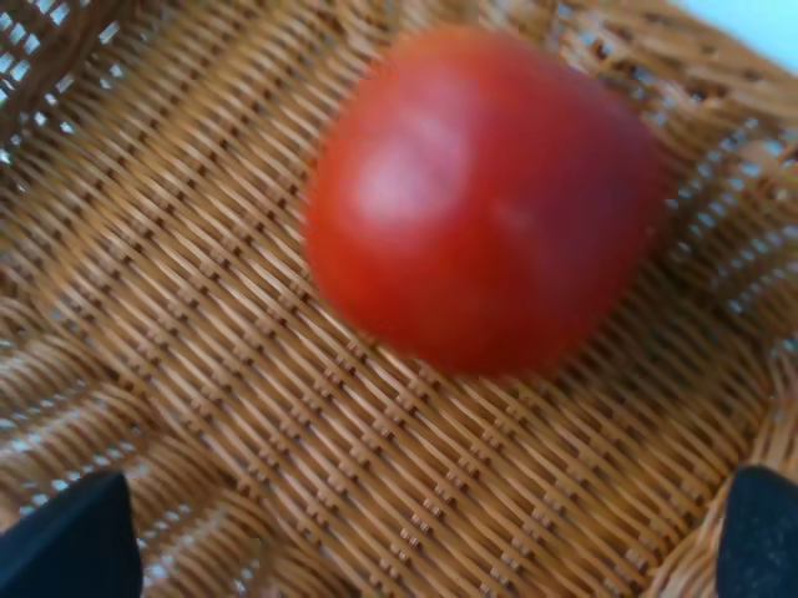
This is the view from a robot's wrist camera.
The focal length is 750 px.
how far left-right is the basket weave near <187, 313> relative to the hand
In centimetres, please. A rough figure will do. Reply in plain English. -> For the basket weave near <187, 313>: 7 centimeters left.
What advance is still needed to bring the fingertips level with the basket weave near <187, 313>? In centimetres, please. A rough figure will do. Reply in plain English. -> Roughly 11 centimeters.
